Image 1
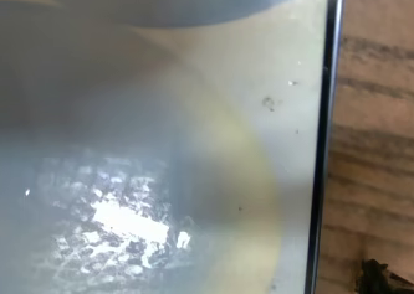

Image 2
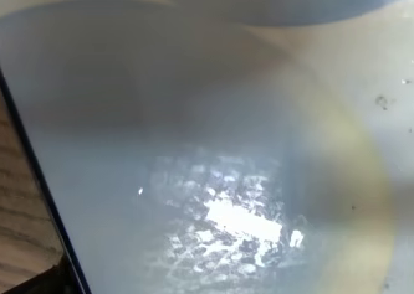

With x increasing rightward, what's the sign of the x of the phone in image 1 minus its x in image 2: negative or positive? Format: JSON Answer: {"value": "negative"}
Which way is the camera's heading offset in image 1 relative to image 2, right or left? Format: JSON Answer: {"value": "right"}
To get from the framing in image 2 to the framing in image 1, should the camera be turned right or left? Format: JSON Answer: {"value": "right"}
